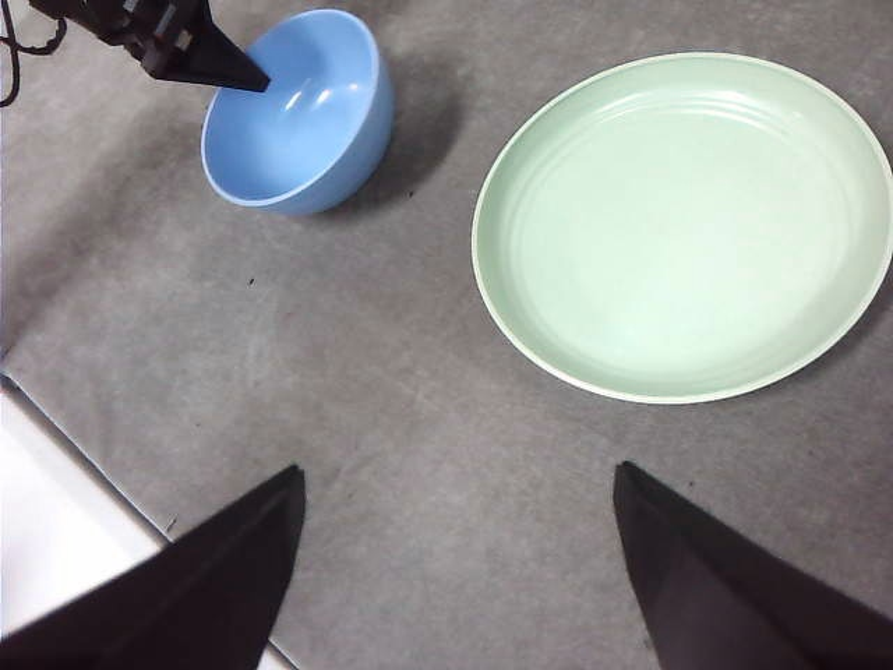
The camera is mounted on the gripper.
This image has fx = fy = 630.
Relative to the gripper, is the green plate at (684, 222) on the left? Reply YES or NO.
NO
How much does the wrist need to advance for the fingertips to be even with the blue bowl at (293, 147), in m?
0.359 meters
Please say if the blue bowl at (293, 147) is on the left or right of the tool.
left
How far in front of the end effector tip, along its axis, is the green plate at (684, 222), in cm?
23.2 centimeters
